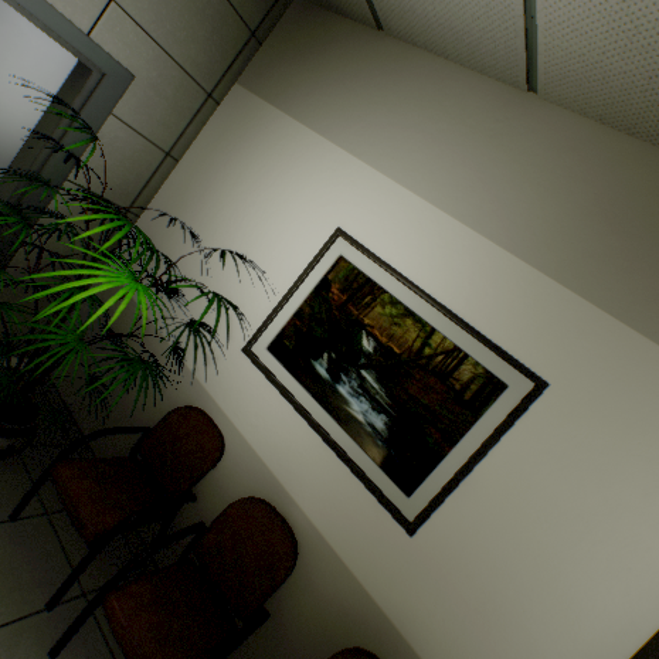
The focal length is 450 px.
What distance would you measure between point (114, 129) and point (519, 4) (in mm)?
2263

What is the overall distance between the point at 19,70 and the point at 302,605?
216 inches

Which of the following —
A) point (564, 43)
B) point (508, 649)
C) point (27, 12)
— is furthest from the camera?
point (27, 12)

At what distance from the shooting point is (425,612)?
6.63ft

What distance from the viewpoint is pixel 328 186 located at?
2.59 m

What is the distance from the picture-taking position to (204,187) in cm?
299

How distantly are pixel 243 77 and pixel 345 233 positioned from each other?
1.50 meters

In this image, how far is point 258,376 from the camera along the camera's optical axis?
256 cm

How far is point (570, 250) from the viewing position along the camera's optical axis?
203cm

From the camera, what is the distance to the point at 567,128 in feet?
6.95

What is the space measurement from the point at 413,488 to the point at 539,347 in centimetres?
83

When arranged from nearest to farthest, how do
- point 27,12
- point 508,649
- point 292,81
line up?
point 508,649
point 27,12
point 292,81

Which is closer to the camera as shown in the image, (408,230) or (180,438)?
(408,230)

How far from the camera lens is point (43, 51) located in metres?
4.42

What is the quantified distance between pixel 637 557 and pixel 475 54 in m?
2.27

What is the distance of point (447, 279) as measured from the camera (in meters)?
2.22

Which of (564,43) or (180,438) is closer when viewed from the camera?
(564,43)

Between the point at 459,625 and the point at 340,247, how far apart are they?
1.81m

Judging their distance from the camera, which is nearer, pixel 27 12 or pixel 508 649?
pixel 508 649

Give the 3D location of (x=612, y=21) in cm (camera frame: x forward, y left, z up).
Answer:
(154, -96, 105)

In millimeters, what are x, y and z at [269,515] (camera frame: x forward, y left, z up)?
(2291, 303, -919)

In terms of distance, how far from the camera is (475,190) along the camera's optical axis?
7.36 ft

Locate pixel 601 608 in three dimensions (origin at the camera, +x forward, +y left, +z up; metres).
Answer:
(1.79, -1.00, -1.03)
